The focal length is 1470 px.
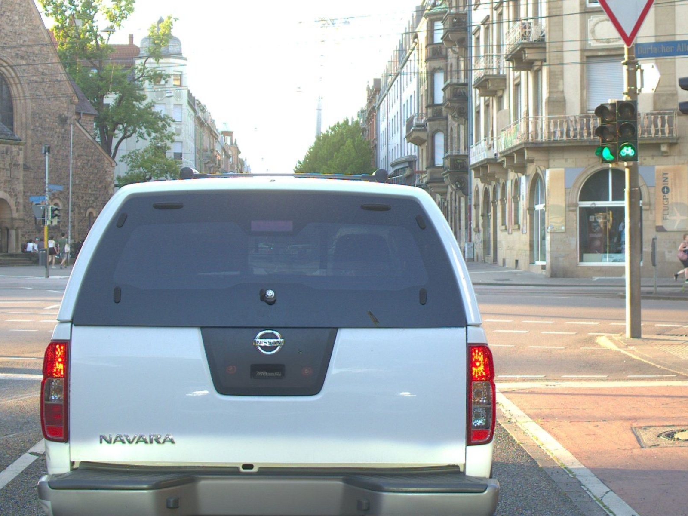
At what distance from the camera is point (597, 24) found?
50767 millimetres

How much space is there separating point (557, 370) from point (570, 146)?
35922 mm

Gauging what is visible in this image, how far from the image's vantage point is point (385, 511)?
547 centimetres

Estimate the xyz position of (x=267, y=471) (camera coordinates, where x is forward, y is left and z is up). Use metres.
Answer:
(5.48, 0.28, -0.79)

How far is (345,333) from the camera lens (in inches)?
220

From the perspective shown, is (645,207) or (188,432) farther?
(645,207)

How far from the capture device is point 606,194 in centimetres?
6175

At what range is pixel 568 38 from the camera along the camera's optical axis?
51.2m

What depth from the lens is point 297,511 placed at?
5485mm

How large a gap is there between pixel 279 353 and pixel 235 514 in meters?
0.62

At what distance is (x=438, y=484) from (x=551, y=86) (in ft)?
165

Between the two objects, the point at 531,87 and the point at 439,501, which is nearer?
the point at 439,501

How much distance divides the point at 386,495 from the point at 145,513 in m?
0.88

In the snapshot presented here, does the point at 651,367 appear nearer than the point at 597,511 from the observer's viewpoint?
No

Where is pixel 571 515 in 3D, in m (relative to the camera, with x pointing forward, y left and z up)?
(8.14, -1.25, -1.41)

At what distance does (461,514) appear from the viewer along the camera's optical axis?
5385mm

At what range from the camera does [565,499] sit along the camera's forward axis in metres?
8.71

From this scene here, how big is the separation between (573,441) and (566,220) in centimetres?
4092

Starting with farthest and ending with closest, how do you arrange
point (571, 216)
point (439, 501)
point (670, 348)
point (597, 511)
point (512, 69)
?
point (512, 69) → point (571, 216) → point (670, 348) → point (597, 511) → point (439, 501)

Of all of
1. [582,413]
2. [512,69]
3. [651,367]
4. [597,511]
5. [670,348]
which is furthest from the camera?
[512,69]

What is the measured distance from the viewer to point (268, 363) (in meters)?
5.49

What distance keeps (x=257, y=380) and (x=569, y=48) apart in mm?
46986

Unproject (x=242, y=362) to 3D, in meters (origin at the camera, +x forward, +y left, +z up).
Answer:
(5.47, 0.37, -0.38)
